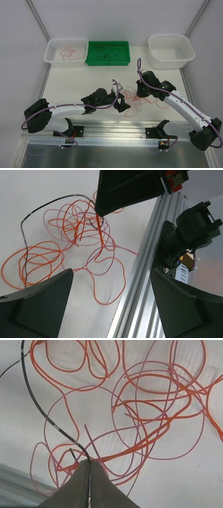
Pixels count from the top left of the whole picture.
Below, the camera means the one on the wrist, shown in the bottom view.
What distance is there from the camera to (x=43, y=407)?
0.32m

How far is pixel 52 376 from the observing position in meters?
0.30

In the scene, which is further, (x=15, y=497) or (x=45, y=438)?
(x=15, y=497)

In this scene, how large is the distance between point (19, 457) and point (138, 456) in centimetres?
16.0

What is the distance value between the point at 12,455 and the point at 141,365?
0.677 ft

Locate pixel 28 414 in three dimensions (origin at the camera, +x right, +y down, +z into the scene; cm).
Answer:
(-10.6, -1.3, 32.0)

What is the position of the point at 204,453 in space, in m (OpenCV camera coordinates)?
(0.111, 0.034, 0.311)

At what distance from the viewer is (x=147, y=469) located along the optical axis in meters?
0.32

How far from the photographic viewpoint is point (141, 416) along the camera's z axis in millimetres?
306

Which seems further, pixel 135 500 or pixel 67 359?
pixel 135 500

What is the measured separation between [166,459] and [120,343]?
148mm

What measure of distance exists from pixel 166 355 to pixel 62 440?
161 millimetres

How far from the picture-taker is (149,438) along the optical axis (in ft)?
1.02

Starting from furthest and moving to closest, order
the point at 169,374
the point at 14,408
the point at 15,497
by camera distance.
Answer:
the point at 15,497, the point at 14,408, the point at 169,374

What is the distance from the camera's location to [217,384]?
290 mm

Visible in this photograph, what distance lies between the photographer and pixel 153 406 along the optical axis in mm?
301

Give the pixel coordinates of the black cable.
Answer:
(34, 400)

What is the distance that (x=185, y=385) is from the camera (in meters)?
0.29
